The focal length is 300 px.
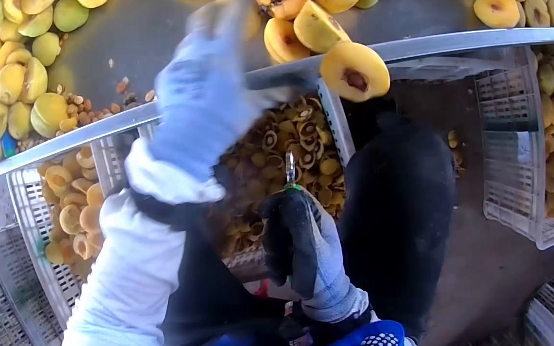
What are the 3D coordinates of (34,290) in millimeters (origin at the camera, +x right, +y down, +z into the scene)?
(-837, 442, 741)

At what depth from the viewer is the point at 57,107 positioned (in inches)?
13.89

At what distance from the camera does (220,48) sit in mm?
225

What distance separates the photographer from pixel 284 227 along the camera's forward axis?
279 millimetres

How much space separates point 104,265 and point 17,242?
0.915 m

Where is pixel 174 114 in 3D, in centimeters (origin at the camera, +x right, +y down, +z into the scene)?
(-8.2, -4.8, 22.8)

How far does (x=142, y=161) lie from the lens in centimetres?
21.1

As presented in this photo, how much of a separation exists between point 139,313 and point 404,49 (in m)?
0.382

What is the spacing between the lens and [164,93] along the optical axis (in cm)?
23.5

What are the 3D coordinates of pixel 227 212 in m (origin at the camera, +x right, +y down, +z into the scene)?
(-0.103, 0.084, 0.625)

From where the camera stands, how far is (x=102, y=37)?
36.5 cm

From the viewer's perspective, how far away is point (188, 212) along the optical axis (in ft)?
1.990

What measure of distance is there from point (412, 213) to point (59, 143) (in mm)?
454

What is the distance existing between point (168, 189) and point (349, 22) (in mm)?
304

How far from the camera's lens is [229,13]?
0.227 meters

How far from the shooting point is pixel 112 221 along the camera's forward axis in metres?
0.225

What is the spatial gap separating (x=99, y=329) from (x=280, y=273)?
184 mm

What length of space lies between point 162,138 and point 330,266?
19.2 cm
